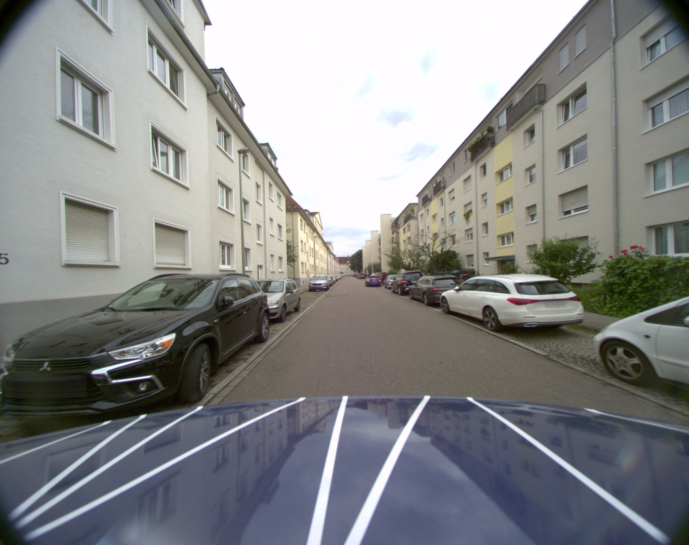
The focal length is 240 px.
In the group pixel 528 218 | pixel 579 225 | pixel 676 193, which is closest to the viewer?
pixel 676 193

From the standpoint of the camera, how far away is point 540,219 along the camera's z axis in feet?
53.0

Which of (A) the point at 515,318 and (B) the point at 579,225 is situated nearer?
(A) the point at 515,318

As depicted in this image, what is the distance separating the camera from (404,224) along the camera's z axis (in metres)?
53.7

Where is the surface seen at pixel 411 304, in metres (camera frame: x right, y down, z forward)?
(3.65, 1.62, 13.44)

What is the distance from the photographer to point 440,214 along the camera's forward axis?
3317cm

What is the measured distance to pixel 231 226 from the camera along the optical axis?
13356 mm

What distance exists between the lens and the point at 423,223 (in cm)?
4046

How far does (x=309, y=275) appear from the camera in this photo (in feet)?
134

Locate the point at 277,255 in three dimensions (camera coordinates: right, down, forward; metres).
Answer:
(-6.21, -1.80, 21.97)

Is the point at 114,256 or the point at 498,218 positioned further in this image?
the point at 498,218

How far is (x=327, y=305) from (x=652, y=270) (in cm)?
1160

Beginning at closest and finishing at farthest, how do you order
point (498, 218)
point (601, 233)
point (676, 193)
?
point (676, 193) < point (601, 233) < point (498, 218)

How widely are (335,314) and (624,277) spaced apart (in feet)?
30.3

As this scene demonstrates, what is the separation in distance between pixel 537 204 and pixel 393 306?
508 inches

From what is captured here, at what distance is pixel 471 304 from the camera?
23.9 ft

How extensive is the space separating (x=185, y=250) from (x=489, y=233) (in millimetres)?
23155

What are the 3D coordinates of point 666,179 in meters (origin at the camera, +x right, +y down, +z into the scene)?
(13.17, -3.93, 9.93)

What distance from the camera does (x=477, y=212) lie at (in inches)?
939

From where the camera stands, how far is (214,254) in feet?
37.9

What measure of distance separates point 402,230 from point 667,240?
47.8 metres

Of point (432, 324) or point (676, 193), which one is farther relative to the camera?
point (676, 193)

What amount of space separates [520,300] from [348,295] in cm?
1391
